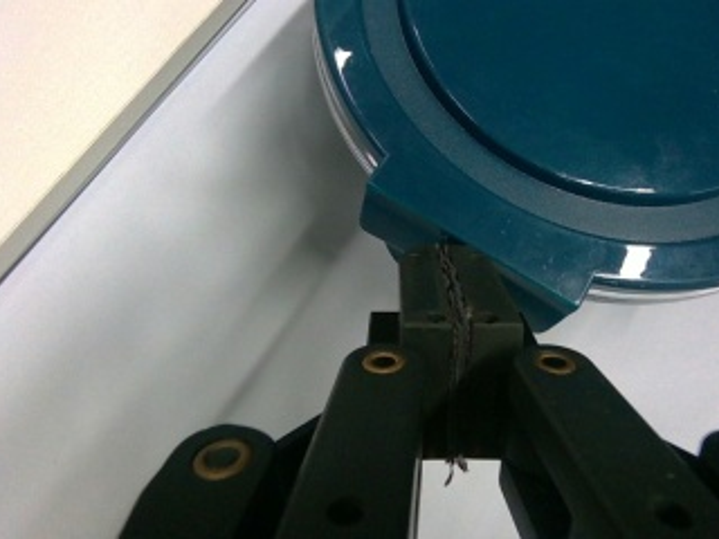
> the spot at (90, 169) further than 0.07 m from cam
Yes.
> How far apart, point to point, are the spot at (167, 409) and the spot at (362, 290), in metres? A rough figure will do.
About 0.07 m.
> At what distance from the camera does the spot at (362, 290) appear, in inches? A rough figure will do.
About 6 in.
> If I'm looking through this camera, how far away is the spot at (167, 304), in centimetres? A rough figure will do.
About 16 cm.
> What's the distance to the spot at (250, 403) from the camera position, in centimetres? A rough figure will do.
About 15 cm.
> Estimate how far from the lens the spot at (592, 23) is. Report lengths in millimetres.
About 116 mm.
